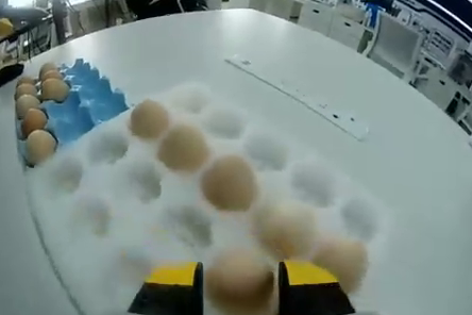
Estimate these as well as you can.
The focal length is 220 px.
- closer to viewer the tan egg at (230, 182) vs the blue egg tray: the tan egg
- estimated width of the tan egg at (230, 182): 4 cm
